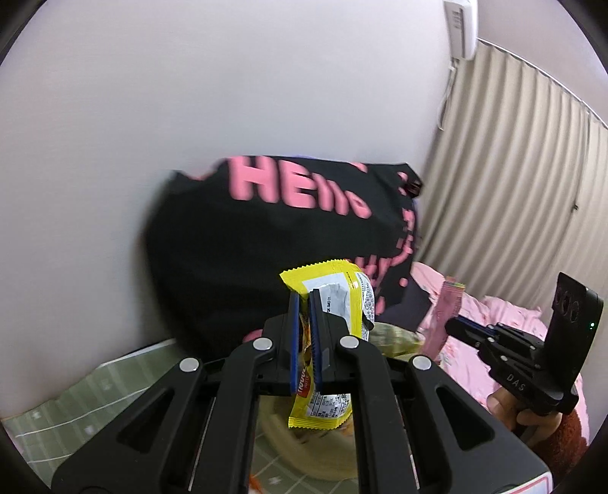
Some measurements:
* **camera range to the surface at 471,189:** 149.1 centimetres
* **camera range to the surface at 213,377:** 6.8 centimetres
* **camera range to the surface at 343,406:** 12.7 centimetres
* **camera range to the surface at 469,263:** 162.7 centimetres
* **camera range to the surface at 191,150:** 21.6 centimetres
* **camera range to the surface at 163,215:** 19.5 centimetres
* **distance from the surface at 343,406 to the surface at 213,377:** 10.5 centimetres
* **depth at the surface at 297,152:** 35.8 centimetres
